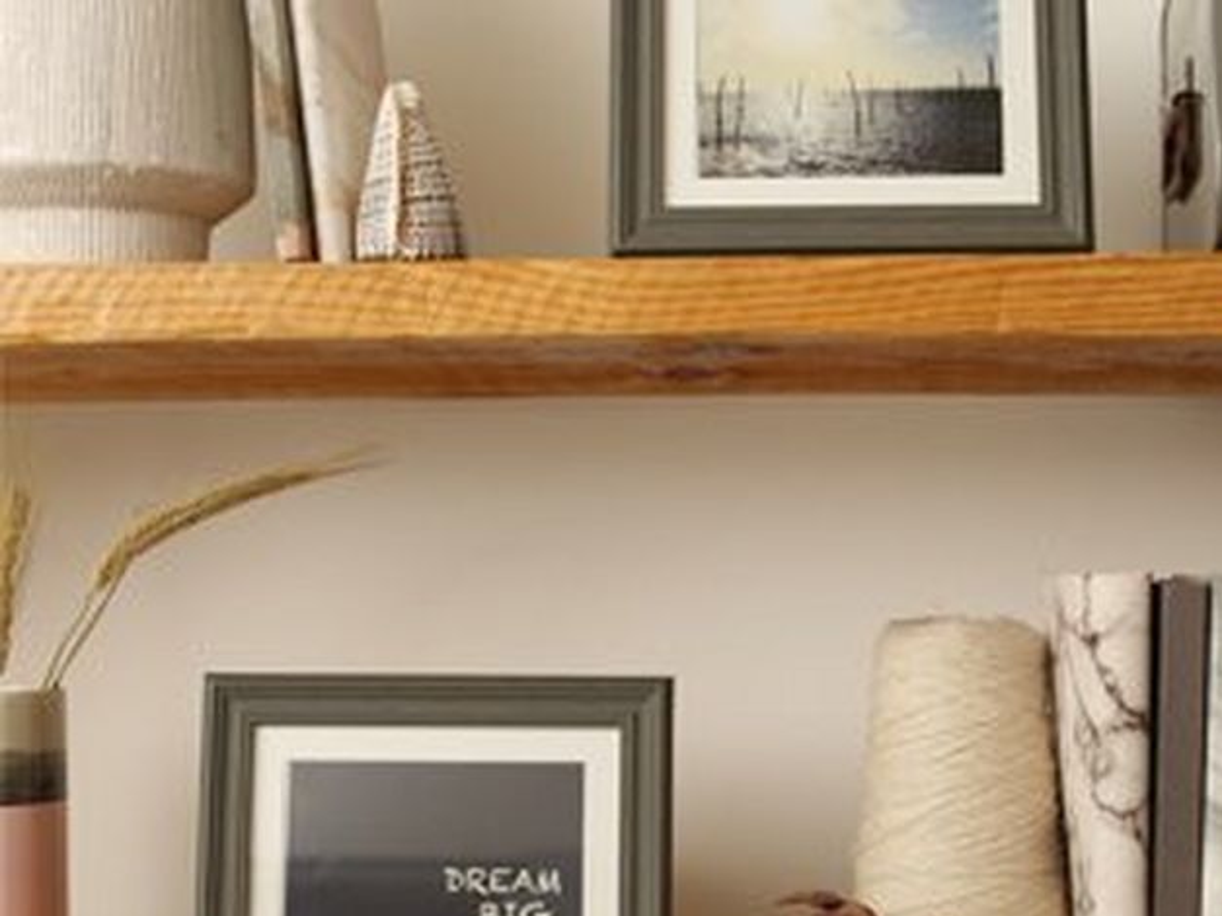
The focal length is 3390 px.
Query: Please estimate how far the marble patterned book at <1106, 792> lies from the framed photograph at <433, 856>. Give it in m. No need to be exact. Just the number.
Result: 0.3
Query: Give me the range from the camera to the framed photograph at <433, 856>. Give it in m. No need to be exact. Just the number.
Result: 1.6
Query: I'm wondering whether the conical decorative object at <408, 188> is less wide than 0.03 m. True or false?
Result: False.
